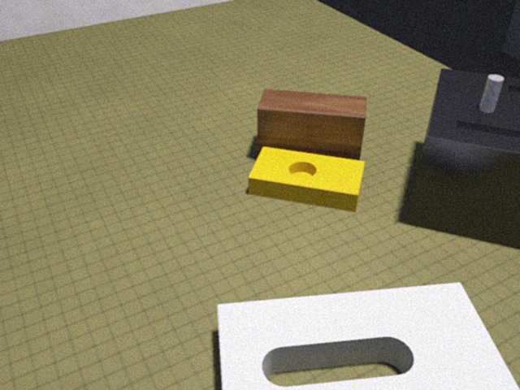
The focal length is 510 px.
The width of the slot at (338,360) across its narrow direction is 2 centimeters.
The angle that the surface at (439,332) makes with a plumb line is 90 deg.
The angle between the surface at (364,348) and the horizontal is 90 deg.
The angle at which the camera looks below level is 38 deg.
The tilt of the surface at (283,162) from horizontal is 0 deg.
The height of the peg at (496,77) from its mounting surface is 2 centimeters.
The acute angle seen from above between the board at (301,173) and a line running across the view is 15 deg.
